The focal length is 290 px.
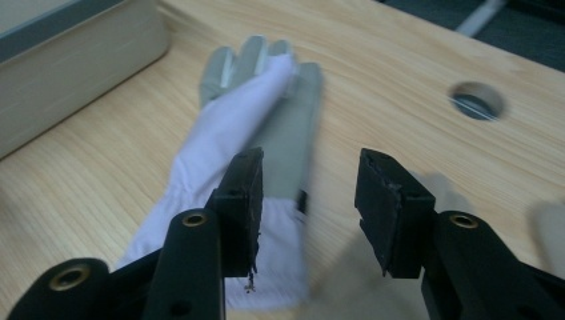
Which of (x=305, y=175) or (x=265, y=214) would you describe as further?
(x=305, y=175)

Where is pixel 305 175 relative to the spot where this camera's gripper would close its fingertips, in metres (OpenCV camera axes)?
(0.010, 0.006, 0.123)

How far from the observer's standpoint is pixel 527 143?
24.2 centimetres

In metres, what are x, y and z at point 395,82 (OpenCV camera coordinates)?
(0.112, -0.077, 0.286)

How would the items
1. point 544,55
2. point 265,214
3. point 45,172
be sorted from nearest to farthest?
point 265,214 → point 45,172 → point 544,55

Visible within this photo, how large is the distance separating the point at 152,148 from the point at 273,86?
123 mm

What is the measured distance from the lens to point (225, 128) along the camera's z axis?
8.32 inches

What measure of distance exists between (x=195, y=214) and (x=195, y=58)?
0.285 meters

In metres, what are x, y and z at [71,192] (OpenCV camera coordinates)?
(-0.173, 0.027, 0.236)

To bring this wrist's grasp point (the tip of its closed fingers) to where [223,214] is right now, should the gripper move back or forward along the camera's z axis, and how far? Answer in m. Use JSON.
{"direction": "back", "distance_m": 0.040}

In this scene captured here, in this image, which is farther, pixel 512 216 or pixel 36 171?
pixel 36 171

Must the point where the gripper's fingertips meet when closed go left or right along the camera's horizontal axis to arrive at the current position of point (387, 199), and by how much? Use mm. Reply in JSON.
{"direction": "right", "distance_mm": 20}

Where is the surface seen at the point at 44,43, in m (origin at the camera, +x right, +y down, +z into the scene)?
(-0.185, -0.091, 0.224)

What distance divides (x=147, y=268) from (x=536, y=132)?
31.2 centimetres

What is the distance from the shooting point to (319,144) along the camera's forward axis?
25.0 centimetres

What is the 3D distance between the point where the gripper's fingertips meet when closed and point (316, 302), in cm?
11.4

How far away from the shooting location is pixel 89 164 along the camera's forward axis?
0.250 m

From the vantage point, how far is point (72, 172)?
24.7cm

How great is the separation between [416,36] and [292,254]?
28.2cm

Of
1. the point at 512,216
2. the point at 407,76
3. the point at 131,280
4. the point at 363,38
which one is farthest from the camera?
the point at 363,38

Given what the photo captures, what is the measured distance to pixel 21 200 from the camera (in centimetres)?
23.4

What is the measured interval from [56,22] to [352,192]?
264 millimetres

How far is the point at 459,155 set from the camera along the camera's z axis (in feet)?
0.784

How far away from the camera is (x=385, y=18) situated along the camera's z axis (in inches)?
13.47

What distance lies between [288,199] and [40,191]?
0.209m

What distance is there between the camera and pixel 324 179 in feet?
0.764

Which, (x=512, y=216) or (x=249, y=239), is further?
(x=512, y=216)
